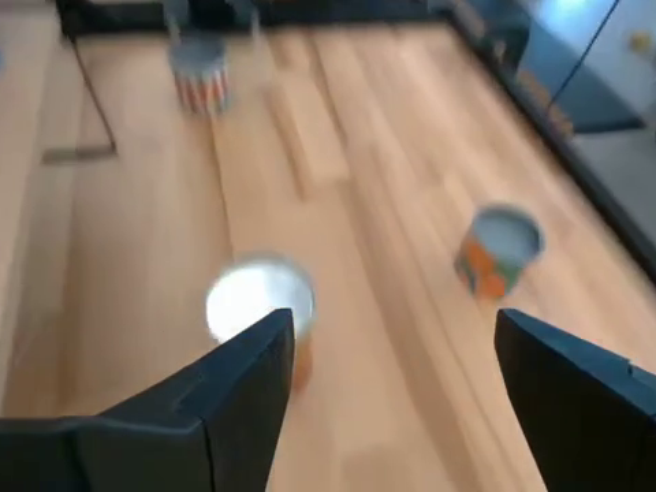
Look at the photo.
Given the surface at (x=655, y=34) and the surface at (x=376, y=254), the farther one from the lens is the surface at (x=655, y=34).
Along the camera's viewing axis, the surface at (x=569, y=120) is 80 inches out.
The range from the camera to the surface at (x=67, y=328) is 14 inches.
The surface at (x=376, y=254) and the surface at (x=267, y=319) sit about 13 inches from each other.
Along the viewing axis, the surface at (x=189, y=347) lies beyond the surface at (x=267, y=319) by 10 inches.
